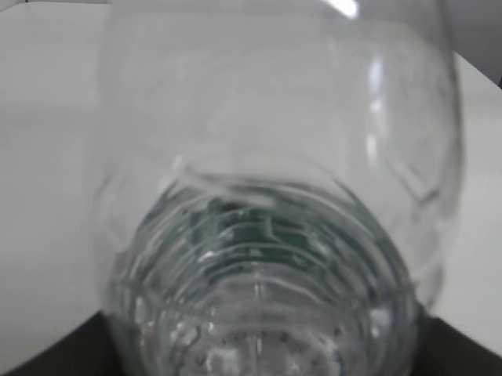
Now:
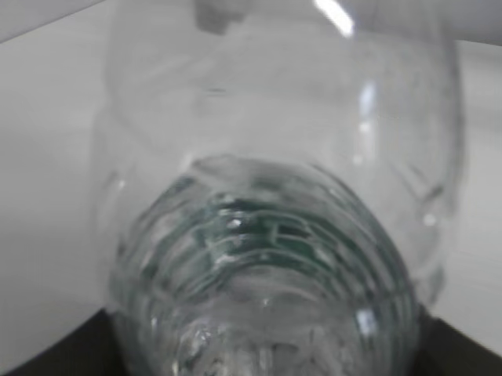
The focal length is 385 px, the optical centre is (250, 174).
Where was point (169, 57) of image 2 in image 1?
[64, 71]
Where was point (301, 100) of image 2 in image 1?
[207, 95]
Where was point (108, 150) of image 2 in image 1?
[3, 178]
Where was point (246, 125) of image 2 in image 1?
[152, 129]
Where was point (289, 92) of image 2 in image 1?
[193, 89]
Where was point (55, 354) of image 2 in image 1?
on the gripper
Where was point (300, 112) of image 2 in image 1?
[206, 107]
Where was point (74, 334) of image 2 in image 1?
on the gripper
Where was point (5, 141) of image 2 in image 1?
out of view
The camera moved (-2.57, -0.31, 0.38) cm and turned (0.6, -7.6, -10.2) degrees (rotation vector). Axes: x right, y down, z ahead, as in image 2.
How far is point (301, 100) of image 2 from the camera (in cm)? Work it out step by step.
Match in image 1: (207, 95)
Lens distortion: small
With the camera's turn undone = (207, 95) rotated by (-0.6, 7.6, 10.2) degrees = (272, 98)
Shift in x = 272 - 301 = -29 px
Pixels from centre = 272 - 250 = 22 px
Depth = (focal length * move right - pixels from centre * move ahead) / shift = (385 * (-2.57) - 22 * 0.38) / (-29) = (-989.45 - 8.36) / (-29) = -997.81 / (-29) = 34.4 cm
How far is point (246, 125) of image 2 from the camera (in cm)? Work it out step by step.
Match in image 1: (152, 129)
Lens distortion: small
With the camera's turn undone = (152, 129) rotated by (-0.6, 7.6, 10.2) degrees = (214, 122)
Shift in x = 214 - 246 = -32 px
Pixels from centre = 214 - 250 = -36 px
Depth = (focal length * move right - pixels from centre * move ahead) / shift = (385 * (-2.57) - (-36) * 0.38) / (-32) = (-989.45 - (-13.68)) / (-32) = -975.77 / (-32) = 30.5 cm
